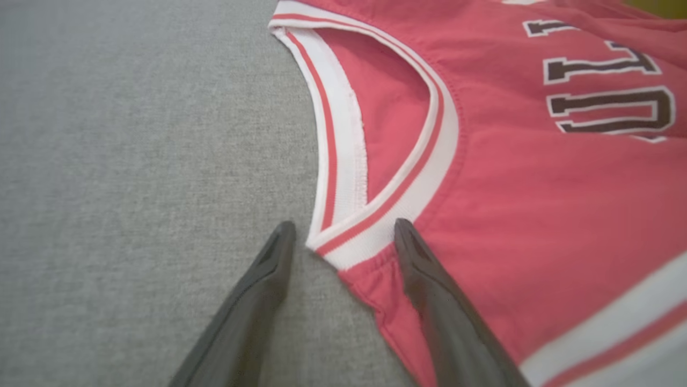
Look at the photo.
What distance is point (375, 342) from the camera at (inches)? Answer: 3.3
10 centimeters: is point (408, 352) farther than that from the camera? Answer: no
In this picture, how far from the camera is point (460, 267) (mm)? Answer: 95
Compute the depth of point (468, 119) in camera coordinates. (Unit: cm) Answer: 12.8
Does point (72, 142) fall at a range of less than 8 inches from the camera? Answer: yes
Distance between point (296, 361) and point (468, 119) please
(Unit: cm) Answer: 12.7
